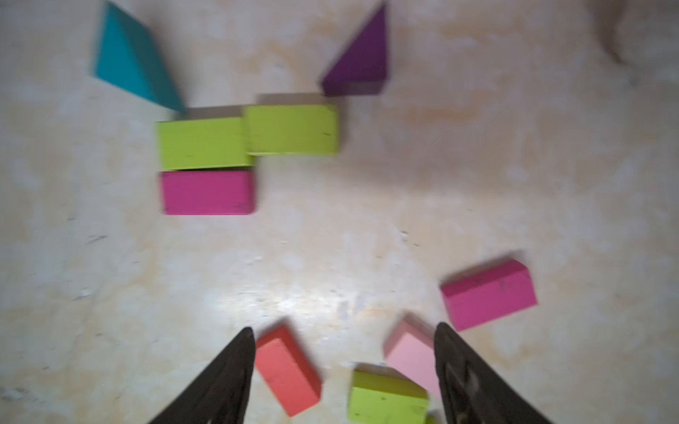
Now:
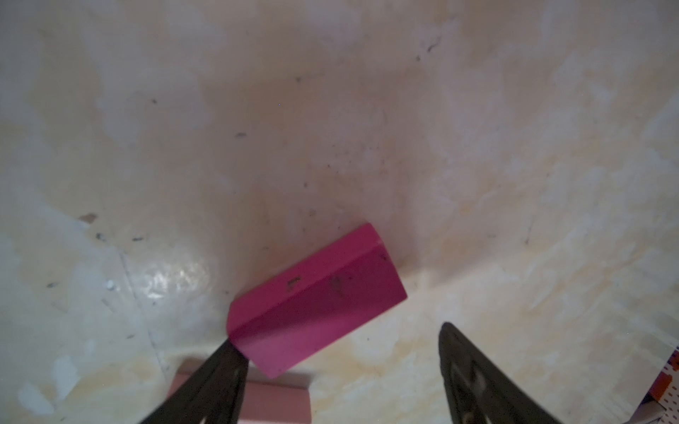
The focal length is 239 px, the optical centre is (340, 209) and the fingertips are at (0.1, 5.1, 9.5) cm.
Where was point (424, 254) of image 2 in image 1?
[545, 285]
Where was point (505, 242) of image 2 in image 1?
[600, 291]
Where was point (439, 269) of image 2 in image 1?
[555, 298]
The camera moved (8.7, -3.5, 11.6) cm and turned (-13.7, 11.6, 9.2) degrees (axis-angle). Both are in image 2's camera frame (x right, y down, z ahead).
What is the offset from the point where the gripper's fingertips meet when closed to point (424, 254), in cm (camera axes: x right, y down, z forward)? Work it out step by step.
Same point in image 1: (545, 285)
Lens distortion: small, but non-square pixels can throw off triangulation
Depth by eye ≈ 10.7 cm
Right of the camera = (x − centre x) × depth ÷ focal length = (424 − 340) × 10.7 ÷ 239 = 3.8 cm
Down from the camera = (y − centre y) × depth ÷ focal length = (254 − 209) × 10.7 ÷ 239 = 2.0 cm
Offset = (right, down, depth) − fingertips = (3.8, 2.0, 10.7) − (0.1, 5.1, 9.5) = (3.7, -3.1, 1.2) cm
Between the fingers? no
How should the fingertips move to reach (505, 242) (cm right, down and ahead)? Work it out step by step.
Same point in image 1: (600, 291)
Lens distortion: small, but non-square pixels can throw off triangulation
Depth by eye ≈ 11.7 cm
Right of the camera = (x − centre x) × depth ÷ focal length = (505 − 340) × 11.7 ÷ 239 = 8.1 cm
Down from the camera = (y − centre y) × depth ÷ focal length = (242 − 209) × 11.7 ÷ 239 = 1.6 cm
Offset = (right, down, depth) − fingertips = (8.1, 1.6, 11.7) − (0.1, 5.1, 9.5) = (8.0, -3.5, 2.2) cm
Between the fingers? no
